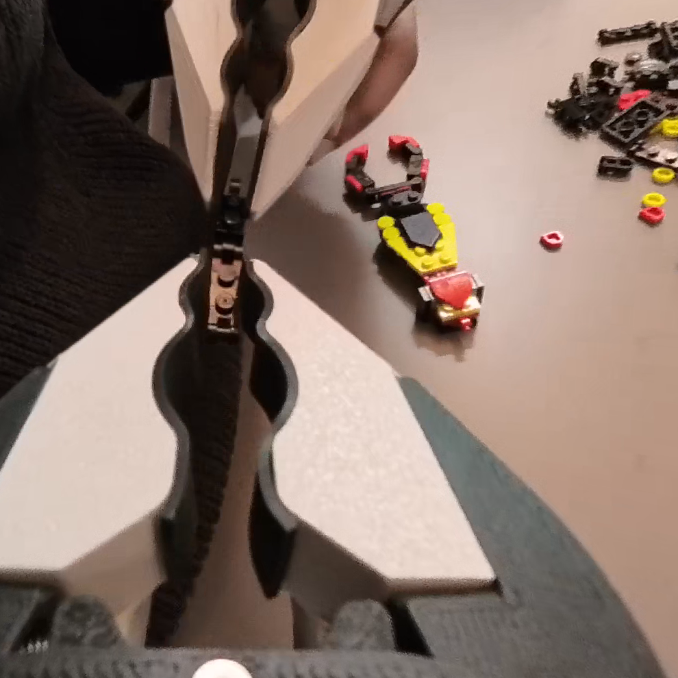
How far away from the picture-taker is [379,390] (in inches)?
3.74

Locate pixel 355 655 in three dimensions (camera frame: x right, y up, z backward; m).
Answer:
(0.001, -0.030, -0.056)

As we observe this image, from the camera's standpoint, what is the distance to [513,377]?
0.246 meters

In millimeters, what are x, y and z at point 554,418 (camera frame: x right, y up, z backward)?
(78, -29, -236)

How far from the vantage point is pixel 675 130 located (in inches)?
12.09

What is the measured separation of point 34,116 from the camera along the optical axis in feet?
0.704

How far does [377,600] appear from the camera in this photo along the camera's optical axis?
0.067 m

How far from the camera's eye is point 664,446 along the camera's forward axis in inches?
9.01

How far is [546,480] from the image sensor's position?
223 mm

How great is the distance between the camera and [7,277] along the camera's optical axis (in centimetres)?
17.9

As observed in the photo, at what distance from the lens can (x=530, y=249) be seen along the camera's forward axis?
28.0cm
